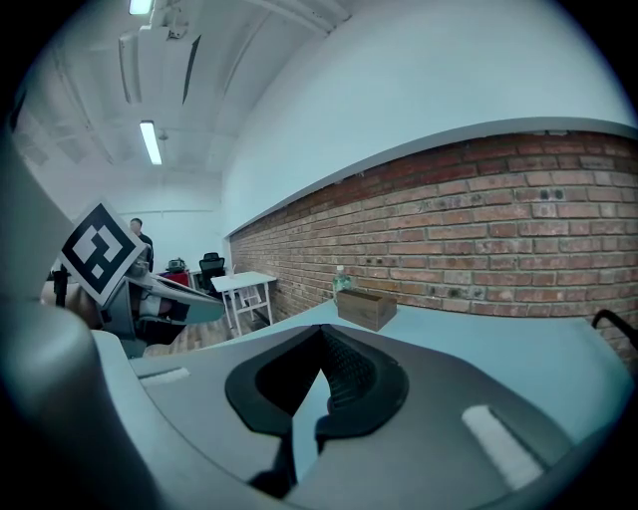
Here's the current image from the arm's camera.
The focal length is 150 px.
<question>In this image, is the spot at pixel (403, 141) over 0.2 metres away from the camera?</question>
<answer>yes</answer>
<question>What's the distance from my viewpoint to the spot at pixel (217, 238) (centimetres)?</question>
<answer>329 centimetres</answer>
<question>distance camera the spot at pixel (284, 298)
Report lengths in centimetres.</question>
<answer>147 centimetres</answer>
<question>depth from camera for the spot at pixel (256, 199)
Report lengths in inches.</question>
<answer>56 inches</answer>
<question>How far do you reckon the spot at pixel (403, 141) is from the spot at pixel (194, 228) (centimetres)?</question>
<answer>413 centimetres</answer>
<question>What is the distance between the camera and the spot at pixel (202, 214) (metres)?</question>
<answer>3.04 metres</answer>
